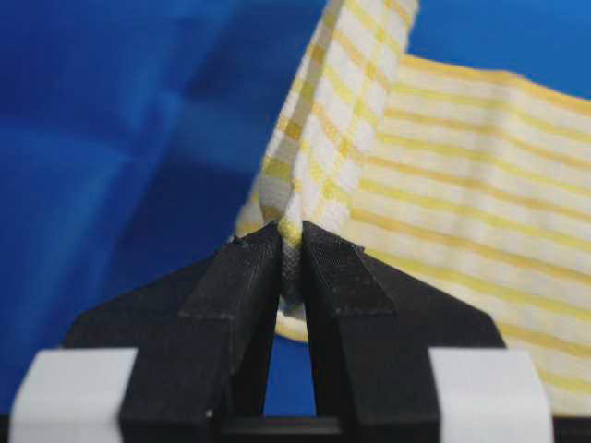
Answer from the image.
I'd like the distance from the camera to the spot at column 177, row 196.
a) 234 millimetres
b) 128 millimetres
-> a
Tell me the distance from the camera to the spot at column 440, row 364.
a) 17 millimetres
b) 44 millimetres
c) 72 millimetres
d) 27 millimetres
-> c
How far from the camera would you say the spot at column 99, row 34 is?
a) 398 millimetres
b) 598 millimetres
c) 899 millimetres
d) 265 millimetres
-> d
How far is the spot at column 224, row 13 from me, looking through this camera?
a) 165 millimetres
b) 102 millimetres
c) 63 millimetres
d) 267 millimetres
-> d
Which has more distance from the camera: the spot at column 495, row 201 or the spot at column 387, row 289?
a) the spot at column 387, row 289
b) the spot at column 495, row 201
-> b
